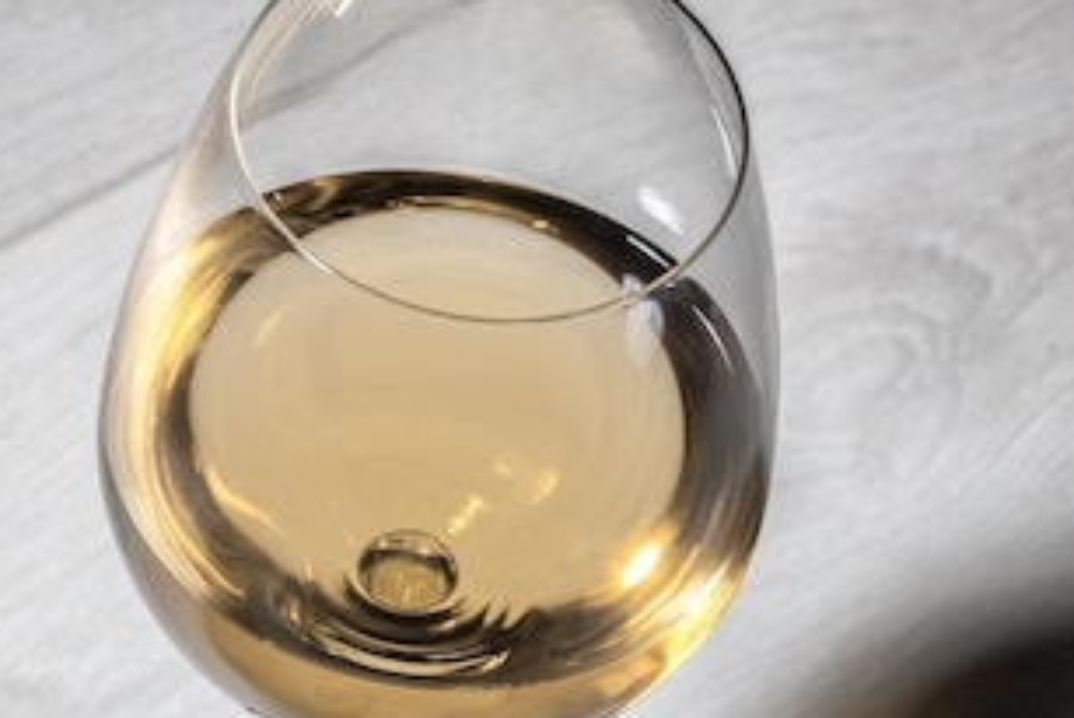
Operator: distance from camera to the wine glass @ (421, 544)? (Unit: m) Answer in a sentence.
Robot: The distance between the camera and the wine glass @ (421, 544) comes out to 0.652 m.
